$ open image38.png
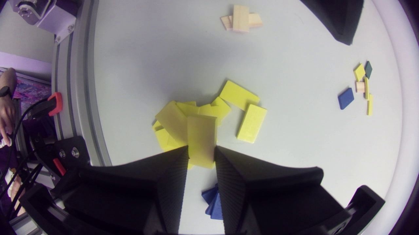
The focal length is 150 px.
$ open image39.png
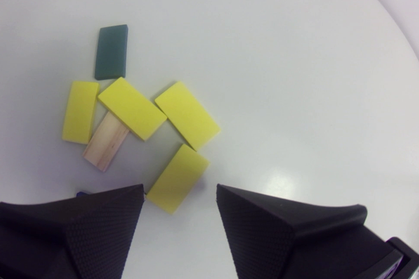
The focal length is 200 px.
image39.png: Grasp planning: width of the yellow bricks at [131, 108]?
~21 mm
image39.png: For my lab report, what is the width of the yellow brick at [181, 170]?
~21 mm
